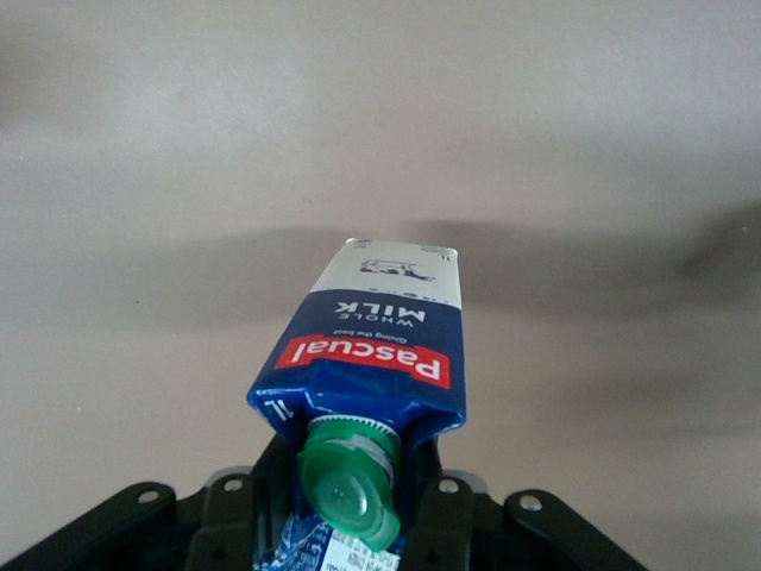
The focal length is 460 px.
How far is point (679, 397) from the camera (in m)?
0.481
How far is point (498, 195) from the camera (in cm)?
41.4
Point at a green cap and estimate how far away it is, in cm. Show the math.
Pixel: (347, 460)
Endpoints: (348, 418), (348, 534)
Span in pixels = 534 - 418 = 116 px
True span: about 3.2 cm
Distance from the camera = focal length * true span / span in pixels = 460 * 3.2 / 116 = 12.7 cm
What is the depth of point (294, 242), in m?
0.434
